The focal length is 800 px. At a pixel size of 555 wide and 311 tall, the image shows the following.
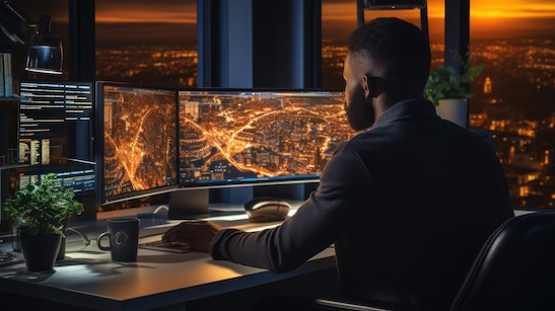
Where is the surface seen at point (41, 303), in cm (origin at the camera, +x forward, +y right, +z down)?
(231, -68, 43)

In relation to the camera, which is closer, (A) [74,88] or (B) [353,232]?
(B) [353,232]

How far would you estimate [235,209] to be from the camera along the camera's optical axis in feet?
10.8

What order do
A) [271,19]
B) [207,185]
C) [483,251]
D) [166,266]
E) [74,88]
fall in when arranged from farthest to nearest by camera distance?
[271,19] → [207,185] → [74,88] → [166,266] → [483,251]

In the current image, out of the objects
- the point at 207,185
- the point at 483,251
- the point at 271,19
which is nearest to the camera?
the point at 483,251

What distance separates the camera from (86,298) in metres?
1.83

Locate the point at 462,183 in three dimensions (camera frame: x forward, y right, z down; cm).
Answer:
(185, 43, 7)

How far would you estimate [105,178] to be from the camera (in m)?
2.41

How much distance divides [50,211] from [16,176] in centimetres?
34

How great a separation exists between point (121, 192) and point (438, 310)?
113 centimetres

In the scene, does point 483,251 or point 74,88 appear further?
point 74,88

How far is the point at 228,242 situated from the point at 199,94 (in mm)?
943

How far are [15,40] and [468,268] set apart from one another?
148 centimetres

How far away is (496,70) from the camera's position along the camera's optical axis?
387cm

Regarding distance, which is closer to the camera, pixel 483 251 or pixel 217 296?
pixel 483 251

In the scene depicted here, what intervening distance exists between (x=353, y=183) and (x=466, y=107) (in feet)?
5.99

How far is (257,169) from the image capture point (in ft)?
10.3

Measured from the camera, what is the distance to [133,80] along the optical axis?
4172 millimetres

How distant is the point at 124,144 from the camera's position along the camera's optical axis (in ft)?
8.34

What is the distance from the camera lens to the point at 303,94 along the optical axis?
127 inches

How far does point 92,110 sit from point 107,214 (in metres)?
0.65

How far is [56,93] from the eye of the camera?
2.47 metres

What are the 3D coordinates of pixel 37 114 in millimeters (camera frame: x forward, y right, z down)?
(2409, -719, -121)
